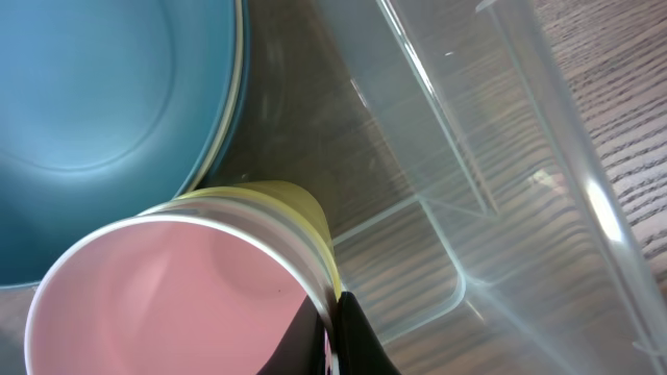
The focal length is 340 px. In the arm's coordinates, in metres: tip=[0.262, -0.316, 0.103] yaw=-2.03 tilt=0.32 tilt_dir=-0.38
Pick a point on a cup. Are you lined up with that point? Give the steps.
Cup: at (177, 292)
Where the gripper would land: (337, 219)
Error right in the image: about -0.062 m
Error up in the image: about -0.013 m
Image right, in the arm's axes = (cos(yaw), sin(yaw)) = (cos(-2.03), sin(-2.03)) = (-0.443, -0.896)
Image up, in the arm's axes = (-sin(yaw), cos(yaw)) = (0.896, -0.443)
Move = error right * image right + error up * image up = -0.062 * (-0.443, -0.896) + (-0.013) * (0.896, -0.443) = (0.016, 0.061) m
Goal = tip + move = (0.262, -0.316) + (0.016, 0.061) = (0.278, -0.255) m
Distance to move = sqrt(0.016^2 + 0.061^2) = 0.063 m
Lined up (within 0.02 m)? 0.063 >= 0.02, so no
